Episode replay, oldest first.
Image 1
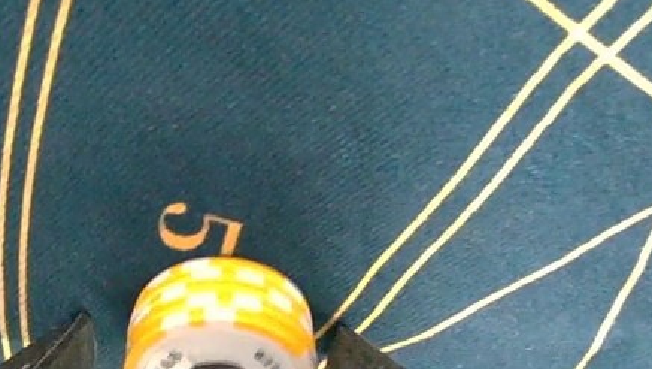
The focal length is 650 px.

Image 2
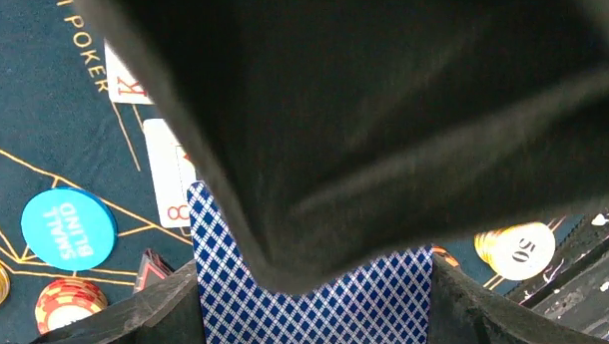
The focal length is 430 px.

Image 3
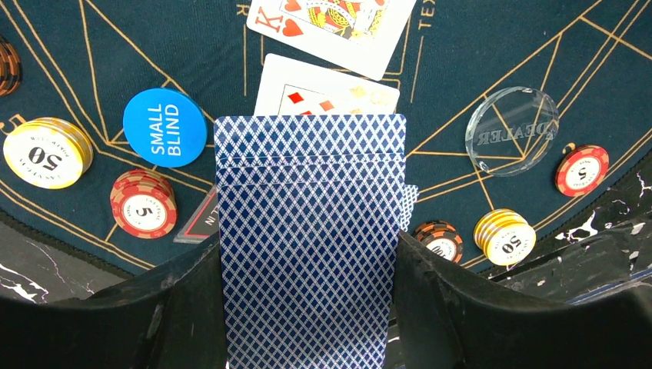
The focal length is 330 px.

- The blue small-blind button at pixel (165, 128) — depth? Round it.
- 20 centimeters
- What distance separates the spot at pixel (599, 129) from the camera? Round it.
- 24 centimeters
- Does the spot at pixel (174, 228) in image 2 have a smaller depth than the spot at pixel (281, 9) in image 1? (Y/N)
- N
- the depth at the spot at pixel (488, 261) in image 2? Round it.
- 26 centimeters
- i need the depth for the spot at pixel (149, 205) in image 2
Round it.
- 25 centimeters
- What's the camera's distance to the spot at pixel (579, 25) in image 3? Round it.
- 21 centimeters
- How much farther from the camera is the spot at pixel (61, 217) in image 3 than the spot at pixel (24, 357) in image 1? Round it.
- 12 centimeters
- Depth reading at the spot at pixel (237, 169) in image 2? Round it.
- 6 centimeters
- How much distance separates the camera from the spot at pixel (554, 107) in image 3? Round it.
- 23 centimeters
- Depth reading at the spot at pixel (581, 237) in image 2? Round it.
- 27 centimeters
